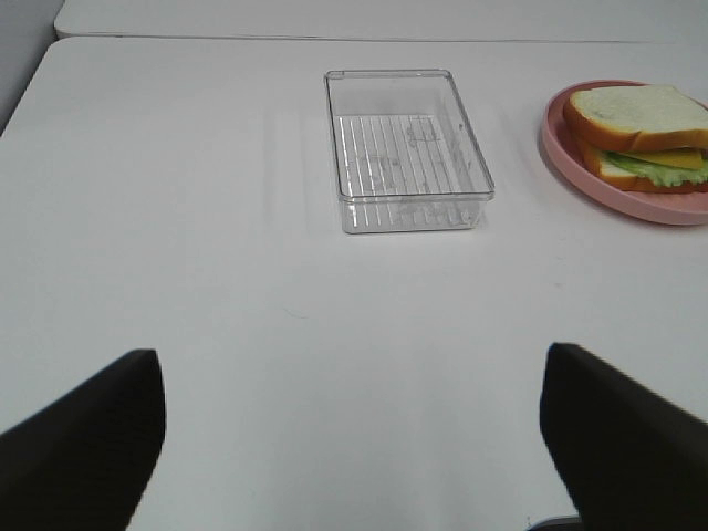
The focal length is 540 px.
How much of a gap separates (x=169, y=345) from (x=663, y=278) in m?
0.405

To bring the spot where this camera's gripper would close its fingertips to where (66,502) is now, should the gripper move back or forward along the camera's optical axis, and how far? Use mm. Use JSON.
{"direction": "back", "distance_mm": 38}

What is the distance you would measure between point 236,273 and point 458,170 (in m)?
0.237

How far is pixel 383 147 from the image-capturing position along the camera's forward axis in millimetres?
562

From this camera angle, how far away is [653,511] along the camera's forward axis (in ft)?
0.271

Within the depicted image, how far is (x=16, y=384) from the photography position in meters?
0.369

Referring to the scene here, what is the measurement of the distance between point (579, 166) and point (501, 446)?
280 millimetres

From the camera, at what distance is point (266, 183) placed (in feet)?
1.692

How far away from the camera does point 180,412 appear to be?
0.363m

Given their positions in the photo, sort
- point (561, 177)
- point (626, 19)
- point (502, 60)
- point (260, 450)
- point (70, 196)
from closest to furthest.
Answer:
point (260, 450) → point (70, 196) → point (561, 177) → point (502, 60) → point (626, 19)

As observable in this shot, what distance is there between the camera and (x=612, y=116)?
1.730 ft

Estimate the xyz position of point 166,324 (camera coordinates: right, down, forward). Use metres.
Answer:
(-0.138, 0.062, 0.406)

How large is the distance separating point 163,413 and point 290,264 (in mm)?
331

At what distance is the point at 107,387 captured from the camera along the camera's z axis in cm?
9.7

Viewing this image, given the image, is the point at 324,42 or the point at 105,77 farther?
the point at 324,42

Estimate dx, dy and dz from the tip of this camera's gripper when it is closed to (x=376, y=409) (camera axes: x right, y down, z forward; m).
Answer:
(0.017, 0.083, 0.252)

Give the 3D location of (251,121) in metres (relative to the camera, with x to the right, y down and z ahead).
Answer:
(-0.106, -0.126, 0.576)

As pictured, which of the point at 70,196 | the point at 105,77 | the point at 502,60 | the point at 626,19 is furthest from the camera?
the point at 626,19

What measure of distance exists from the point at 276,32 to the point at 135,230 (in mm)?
355

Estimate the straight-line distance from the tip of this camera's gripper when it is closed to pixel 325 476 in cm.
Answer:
24.9

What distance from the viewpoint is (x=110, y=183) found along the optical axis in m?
0.501

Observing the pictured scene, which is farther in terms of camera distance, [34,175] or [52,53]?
[52,53]

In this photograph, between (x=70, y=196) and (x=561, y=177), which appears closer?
(x=70, y=196)

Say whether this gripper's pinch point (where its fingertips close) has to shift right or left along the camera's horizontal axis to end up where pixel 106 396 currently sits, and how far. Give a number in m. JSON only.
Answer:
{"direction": "left", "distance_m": 0.042}

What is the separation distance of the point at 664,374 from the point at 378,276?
0.733 ft

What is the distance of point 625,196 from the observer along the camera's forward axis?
1.621 feet

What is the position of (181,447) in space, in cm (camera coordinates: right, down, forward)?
(-10.8, 13.1, 34.8)
